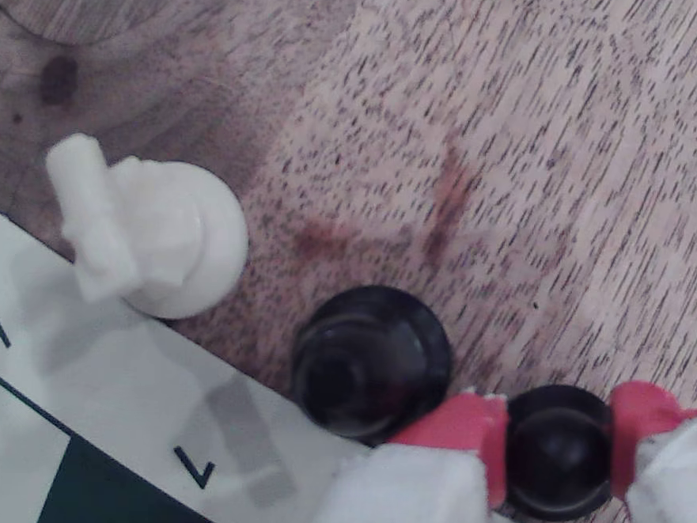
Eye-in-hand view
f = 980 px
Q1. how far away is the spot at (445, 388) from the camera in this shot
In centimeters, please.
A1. 12.2 cm

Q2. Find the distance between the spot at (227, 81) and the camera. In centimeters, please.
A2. 13.8 cm

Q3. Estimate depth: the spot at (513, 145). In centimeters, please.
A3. 13.3 cm

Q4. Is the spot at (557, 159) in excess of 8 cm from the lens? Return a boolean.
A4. True

